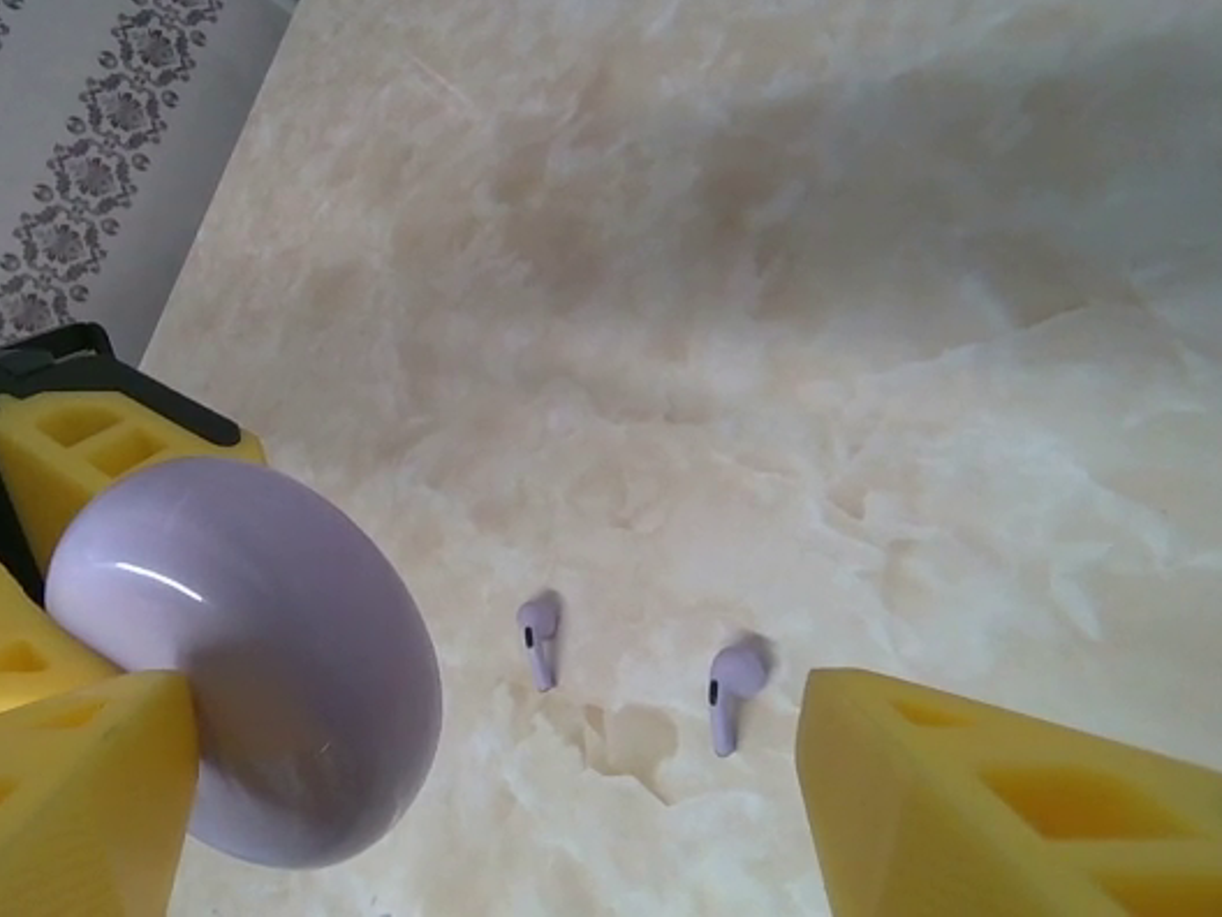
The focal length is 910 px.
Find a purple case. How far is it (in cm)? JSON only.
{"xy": [253, 663], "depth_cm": 8.8}
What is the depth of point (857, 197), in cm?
32.8
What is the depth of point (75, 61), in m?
0.710
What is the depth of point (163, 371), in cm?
66.4
